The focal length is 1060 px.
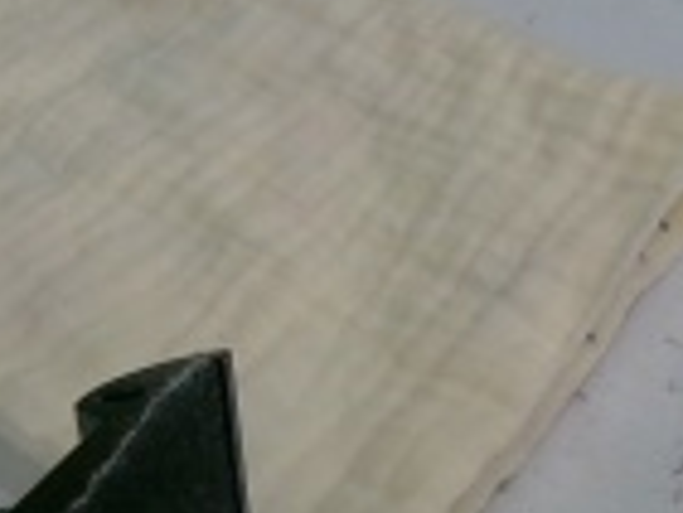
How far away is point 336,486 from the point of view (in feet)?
0.551

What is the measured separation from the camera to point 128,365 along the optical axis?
19.6 centimetres

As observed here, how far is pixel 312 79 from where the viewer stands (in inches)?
9.73

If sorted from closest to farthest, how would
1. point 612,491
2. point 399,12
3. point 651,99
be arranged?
point 612,491 < point 651,99 < point 399,12

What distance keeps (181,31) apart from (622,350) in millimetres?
140

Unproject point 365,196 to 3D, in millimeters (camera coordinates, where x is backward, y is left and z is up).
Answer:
(-223, -6, 12)

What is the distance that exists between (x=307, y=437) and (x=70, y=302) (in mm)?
59

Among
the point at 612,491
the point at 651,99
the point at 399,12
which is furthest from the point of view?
the point at 399,12

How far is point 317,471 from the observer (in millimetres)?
172

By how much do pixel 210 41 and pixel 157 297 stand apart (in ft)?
0.268

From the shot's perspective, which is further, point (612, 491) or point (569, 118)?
point (569, 118)

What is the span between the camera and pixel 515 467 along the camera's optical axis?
0.171 meters

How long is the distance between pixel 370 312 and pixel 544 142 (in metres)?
0.051

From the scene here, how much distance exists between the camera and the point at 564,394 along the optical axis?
18.0cm

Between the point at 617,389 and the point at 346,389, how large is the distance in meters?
0.048

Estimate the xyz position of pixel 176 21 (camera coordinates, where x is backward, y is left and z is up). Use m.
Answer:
(-0.274, 0.038, 0.056)

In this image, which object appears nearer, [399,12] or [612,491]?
[612,491]

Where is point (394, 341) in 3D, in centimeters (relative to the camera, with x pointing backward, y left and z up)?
(-19.2, -1.0, -1.5)

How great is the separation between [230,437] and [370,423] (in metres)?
0.075

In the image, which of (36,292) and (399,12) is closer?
(36,292)

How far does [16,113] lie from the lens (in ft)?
0.844

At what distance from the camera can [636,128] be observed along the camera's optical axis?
20.7 centimetres

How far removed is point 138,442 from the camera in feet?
0.282
